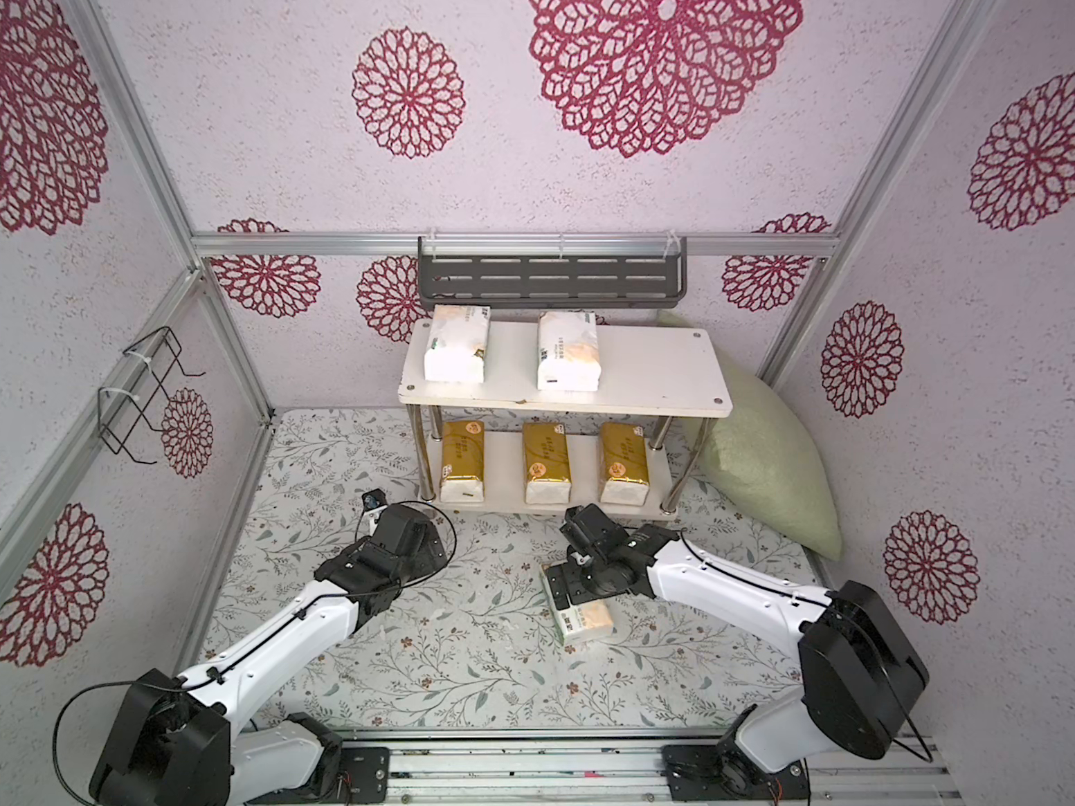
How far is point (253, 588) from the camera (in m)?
0.953
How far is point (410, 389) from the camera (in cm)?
78.7
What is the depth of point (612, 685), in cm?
84.0
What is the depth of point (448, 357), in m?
0.757
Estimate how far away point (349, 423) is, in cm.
122.5
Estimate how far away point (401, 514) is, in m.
0.650
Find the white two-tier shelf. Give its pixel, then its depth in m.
(628, 445), 0.986 m
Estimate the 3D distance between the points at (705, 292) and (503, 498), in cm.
59.5
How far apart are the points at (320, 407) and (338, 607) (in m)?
0.804
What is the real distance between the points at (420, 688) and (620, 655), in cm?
33.8
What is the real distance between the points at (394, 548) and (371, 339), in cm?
63.2
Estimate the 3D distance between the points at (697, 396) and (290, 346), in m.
0.850
